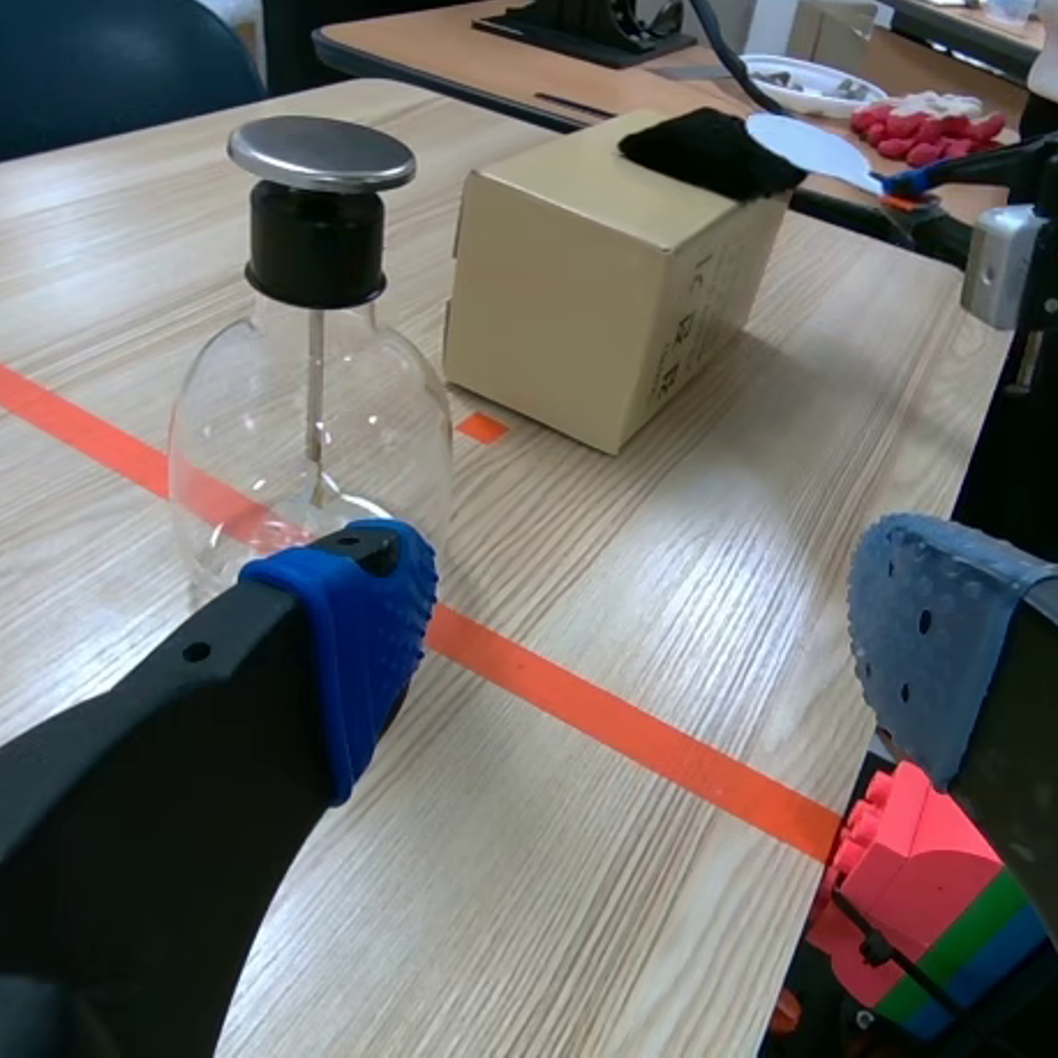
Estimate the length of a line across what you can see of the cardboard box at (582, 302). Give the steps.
True size ≈ 12.3 cm
Endpoints: (530, 418), (643, 169)
Apparent size = √((643 − 530)² + (418 − 169)²) = 273 px
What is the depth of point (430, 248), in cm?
56.2
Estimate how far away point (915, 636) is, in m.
0.11
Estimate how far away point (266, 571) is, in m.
0.10
